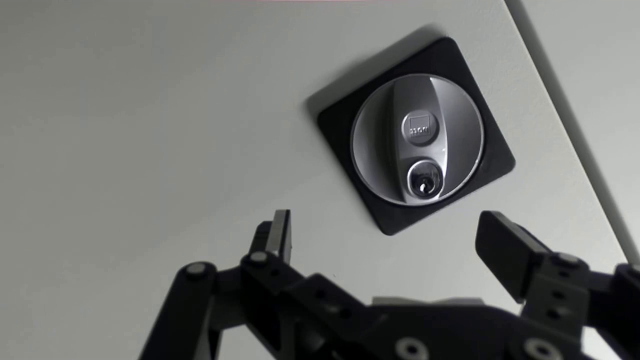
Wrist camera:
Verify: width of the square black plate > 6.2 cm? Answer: yes
